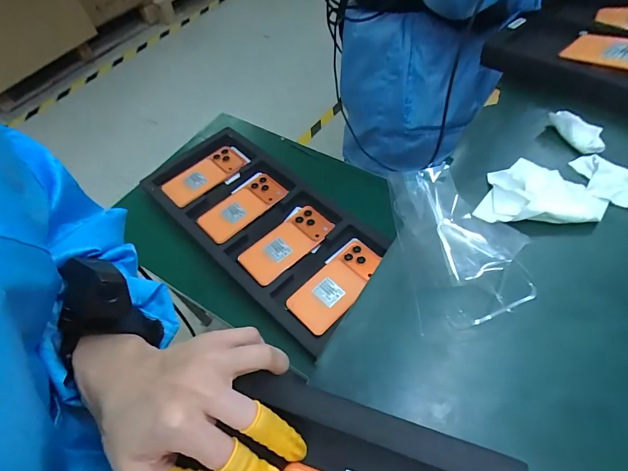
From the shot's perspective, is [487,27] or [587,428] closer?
[587,428]

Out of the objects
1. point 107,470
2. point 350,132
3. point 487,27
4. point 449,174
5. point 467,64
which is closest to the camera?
point 107,470

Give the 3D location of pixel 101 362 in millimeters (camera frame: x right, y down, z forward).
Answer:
(-148, 89, 245)

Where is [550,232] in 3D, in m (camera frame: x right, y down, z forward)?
(0.218, -0.003, 0.324)

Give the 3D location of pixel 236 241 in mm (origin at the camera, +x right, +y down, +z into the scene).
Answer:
(-131, 9, 595)

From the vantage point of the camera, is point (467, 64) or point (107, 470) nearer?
point (107, 470)

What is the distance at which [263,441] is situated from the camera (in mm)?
214

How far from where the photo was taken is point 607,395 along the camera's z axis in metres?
0.253

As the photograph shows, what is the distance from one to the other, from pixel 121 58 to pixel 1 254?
180.8 centimetres

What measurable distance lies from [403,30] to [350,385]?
584 millimetres

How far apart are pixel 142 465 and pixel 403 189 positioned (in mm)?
299

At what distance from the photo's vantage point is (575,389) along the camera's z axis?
25.7cm

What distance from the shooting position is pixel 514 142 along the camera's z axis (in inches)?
15.05

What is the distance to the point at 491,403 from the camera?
25.7 cm

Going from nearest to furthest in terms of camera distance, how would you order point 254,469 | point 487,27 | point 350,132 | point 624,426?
point 254,469, point 624,426, point 487,27, point 350,132

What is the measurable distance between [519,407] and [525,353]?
0.133ft

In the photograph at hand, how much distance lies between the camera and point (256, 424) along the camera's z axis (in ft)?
0.683

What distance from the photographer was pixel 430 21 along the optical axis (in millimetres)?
550

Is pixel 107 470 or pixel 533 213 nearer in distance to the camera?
pixel 107 470

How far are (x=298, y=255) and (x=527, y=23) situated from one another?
45.3cm

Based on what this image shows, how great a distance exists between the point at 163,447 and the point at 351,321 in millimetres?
160

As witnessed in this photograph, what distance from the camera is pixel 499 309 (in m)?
0.285

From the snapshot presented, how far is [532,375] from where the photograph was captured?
10.35 inches
